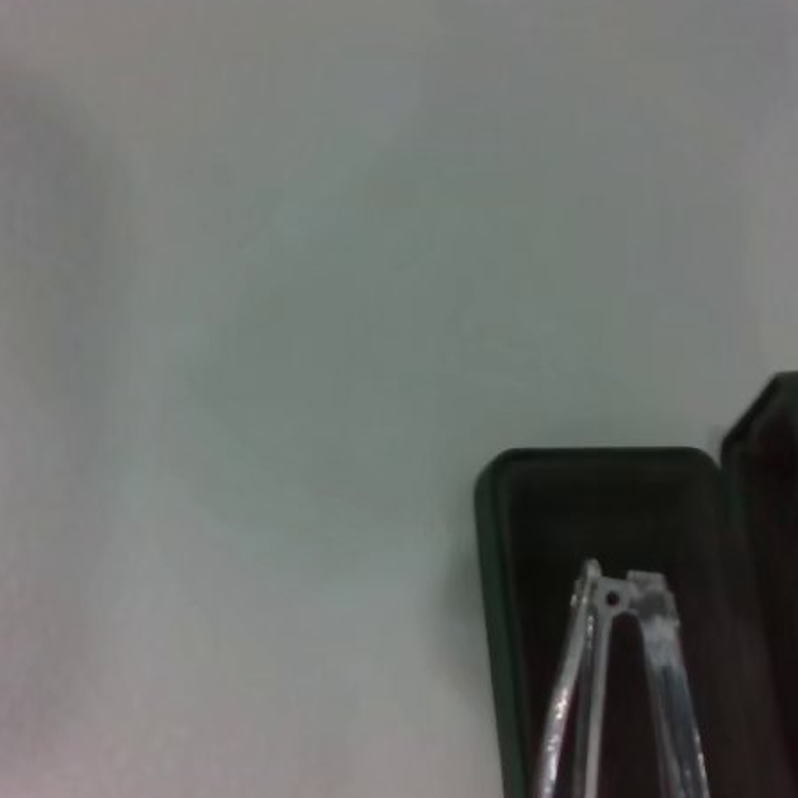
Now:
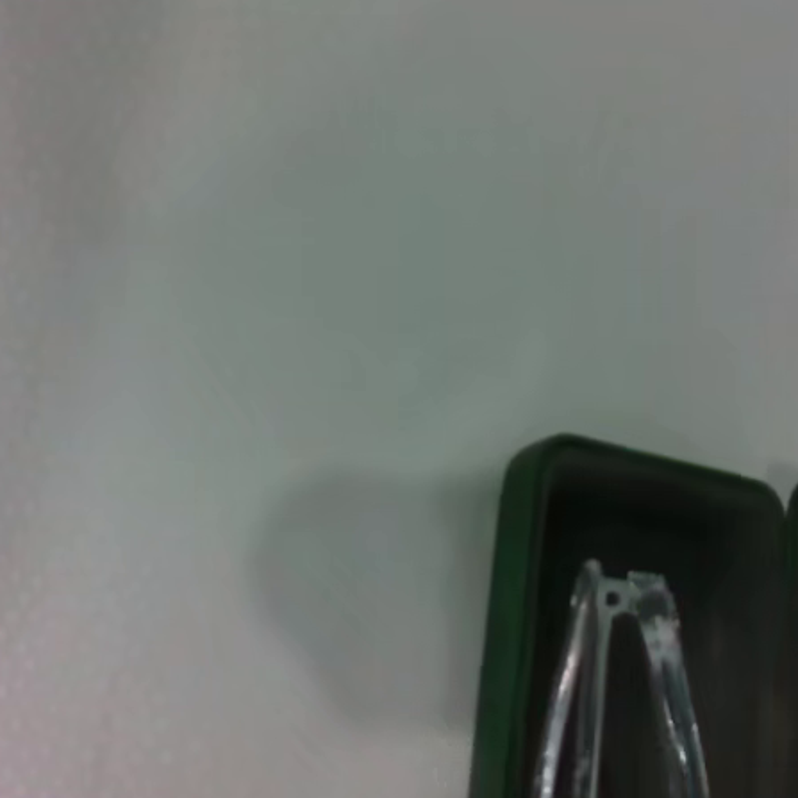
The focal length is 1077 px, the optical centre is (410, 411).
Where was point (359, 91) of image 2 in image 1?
[282, 217]
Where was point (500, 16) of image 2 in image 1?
[387, 125]
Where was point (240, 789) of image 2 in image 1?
[297, 786]
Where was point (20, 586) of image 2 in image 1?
[93, 661]
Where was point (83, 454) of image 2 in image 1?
[120, 551]
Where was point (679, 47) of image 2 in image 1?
[547, 106]
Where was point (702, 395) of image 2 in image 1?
[628, 387]
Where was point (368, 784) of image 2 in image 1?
[402, 764]
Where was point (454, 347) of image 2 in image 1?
[402, 398]
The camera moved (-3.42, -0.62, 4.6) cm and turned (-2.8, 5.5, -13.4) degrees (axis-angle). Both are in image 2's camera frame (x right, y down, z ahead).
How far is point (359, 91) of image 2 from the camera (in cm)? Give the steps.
Match in image 1: (282, 217)
Lens distortion: small
Corrected for the turn = (282, 217) rotated by (2.8, -5.5, 13.4) degrees = (231, 122)
Shift in x = 231 - 359 = -128 px
Pixels from centre = 231 - 410 = -179 px
Depth = (focal length · move right - pixels from centre · move ahead) / shift = (1077 · (-3.42) - (-179) · 4.6) / (-128) = (-3683.34 - (-823.4)) / (-128) = -2859.94 / (-128) = 22.3 cm
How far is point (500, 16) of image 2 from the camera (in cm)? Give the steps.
Match in image 1: (387, 125)
Lens distortion: small
Corrected for the turn = (387, 125) rotated by (2.8, -5.5, 13.4) degrees = (357, 57)
Shift in x = 357 - 500 = -143 px
Pixels from centre = 357 - 410 = -53 px
Depth = (focal length · move right - pixels from centre · move ahead) / shift = (1077 · (-3.42) - (-53) · 4.6) / (-143) = (-3683.34 - (-243.8)) / (-143) = -3439.54 / (-143) = 24.1 cm
